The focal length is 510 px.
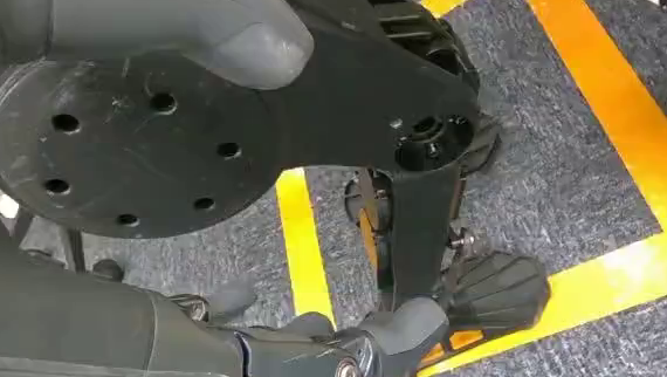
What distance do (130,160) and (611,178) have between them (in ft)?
2.03

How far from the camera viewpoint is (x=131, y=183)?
0.663ft

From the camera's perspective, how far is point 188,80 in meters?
0.18

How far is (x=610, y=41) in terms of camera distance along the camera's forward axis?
0.72 metres

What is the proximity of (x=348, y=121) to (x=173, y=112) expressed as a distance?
116 millimetres

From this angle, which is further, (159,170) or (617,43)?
(617,43)

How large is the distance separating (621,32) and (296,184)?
1.775 feet

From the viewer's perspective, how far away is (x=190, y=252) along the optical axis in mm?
955

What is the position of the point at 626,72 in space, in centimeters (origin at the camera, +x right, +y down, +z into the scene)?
(39.0, -15.6, 68.8)

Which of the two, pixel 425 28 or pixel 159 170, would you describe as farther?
pixel 425 28

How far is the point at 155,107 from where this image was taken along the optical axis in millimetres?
179

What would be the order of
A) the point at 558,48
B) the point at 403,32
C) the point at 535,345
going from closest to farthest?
the point at 403,32 < the point at 535,345 < the point at 558,48

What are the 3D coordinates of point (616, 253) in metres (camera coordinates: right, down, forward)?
(0.330, 0.076, 0.606)

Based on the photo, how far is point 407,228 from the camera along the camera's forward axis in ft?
1.32

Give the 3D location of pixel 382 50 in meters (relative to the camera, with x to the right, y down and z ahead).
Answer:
(0.024, -0.068, 0.251)

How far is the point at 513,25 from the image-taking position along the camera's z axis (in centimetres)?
80.5

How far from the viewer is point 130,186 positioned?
0.20 meters

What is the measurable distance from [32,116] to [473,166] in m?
0.64

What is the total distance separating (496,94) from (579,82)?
112 millimetres

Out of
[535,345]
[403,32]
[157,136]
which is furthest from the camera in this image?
[535,345]

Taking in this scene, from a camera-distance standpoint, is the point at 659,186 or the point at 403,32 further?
the point at 659,186

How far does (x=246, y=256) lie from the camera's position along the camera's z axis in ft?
2.91

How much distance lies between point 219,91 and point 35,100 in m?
0.06
